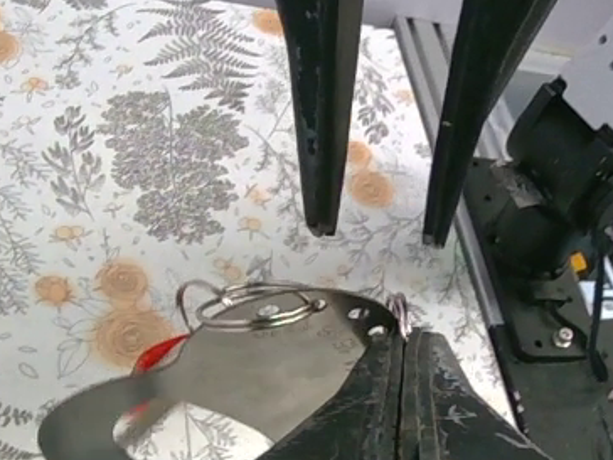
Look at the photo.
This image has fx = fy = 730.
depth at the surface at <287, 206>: 541 mm.
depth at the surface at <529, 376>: 476 mm.
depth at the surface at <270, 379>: 151 mm.
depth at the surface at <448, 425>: 90 mm.
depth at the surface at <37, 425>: 391 mm.
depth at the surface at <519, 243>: 516 mm.
